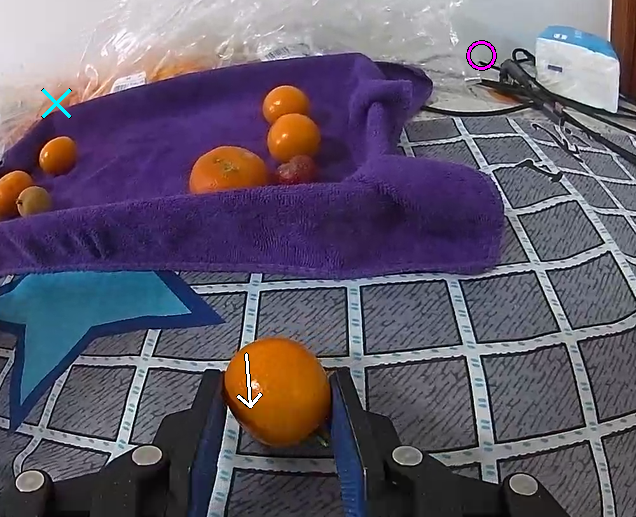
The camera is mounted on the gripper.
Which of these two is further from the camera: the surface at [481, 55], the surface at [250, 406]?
Looking at the surface at [481, 55] and the surface at [250, 406], the one further back is the surface at [481, 55].
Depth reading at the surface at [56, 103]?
Seen from the camera, the surface at [56, 103] lies at a depth of 15 inches.
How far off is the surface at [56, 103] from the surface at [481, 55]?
The vector from the surface at [481, 55] to the surface at [56, 103] has a length of 21 inches.
